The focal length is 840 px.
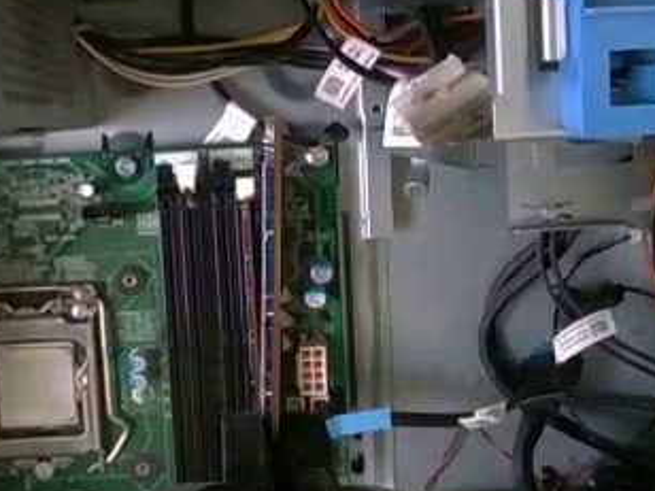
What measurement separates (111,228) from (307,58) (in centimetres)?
9.7

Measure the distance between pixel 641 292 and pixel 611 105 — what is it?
203mm

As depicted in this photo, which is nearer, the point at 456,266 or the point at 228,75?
the point at 228,75

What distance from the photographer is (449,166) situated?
340mm

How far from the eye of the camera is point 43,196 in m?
0.307

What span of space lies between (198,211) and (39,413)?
0.099m

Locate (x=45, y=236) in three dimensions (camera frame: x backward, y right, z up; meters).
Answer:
(-0.310, -0.107, 0.003)

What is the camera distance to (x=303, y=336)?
323 mm

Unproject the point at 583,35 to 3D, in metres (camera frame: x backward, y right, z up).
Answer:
(-0.168, 0.049, 0.041)

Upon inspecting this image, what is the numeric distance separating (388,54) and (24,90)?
133 millimetres

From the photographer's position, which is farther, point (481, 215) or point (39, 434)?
point (481, 215)

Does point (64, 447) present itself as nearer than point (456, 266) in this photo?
Yes

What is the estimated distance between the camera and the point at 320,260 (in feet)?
1.048

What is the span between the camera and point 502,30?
172mm

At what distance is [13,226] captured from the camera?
30.7cm

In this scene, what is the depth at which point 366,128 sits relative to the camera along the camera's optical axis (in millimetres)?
324

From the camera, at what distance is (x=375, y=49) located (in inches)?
11.27

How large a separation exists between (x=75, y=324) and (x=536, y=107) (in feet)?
0.659

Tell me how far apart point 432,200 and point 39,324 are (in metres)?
0.161

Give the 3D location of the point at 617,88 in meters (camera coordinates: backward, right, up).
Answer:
(-0.177, 0.058, 0.032)

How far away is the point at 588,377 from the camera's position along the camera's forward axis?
1.140 feet
